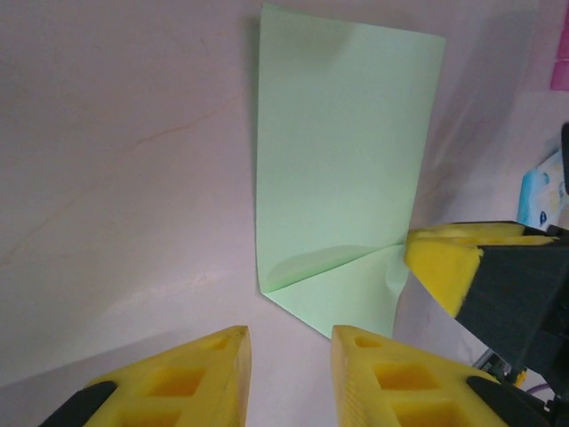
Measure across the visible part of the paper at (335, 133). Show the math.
Physical size ≈ 12.9 cm
Edges: (305, 322), (354, 24)
Apparent size = √((354 - 305)² + (322 - 24)²) = 302 px
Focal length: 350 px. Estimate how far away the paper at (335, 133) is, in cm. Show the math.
Depth = focal length · physical size / apparent size = 350 · 12.9 / 302 = 15.0 cm
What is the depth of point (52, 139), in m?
0.08
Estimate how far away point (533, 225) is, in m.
0.38
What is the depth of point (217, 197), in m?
0.11
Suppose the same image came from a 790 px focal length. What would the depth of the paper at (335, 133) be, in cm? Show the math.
Depth = focal length · physical size / apparent size = 790 · 12.9 / 302 = 33.7 cm
